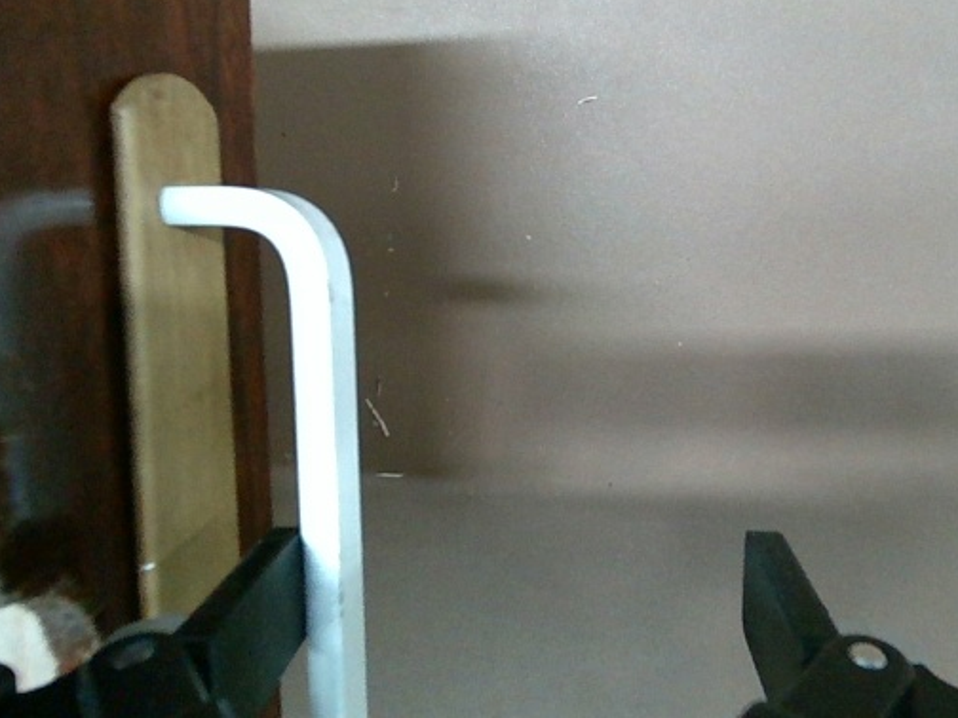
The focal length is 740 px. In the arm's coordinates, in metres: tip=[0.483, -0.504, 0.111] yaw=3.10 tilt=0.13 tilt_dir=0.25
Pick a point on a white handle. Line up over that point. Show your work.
White handle: at (325, 434)
Spot straight below the gripper: (589, 393)
Gap right in the image ≈ -0.034 m
Gap up in the image ≈ 0.035 m, ignoring height (the point only appears below the landing spot because of the viewpoint)
Image right, in the arm's axes = (cos(yaw), sin(yaw)) = (cos(3.10), sin(3.10)) = (-0.999, 0.042)
Image up, in the arm's axes = (-sin(yaw), cos(yaw)) = (-0.042, -0.999)
Move = gap right × image right + gap up × image up = -0.034 × (-0.999, 0.042) + 0.035 × (-0.042, -0.999) = (0.032, -0.036) m
Target = tip + move = (0.483, -0.504) + (0.032, -0.036) = (0.515, -0.540) m
Length of the move = √(0.032² + (-0.036)²) = 0.048 m
Lined up before the move (within 0.02 m)? 0.048 ≥ 0.02, so no
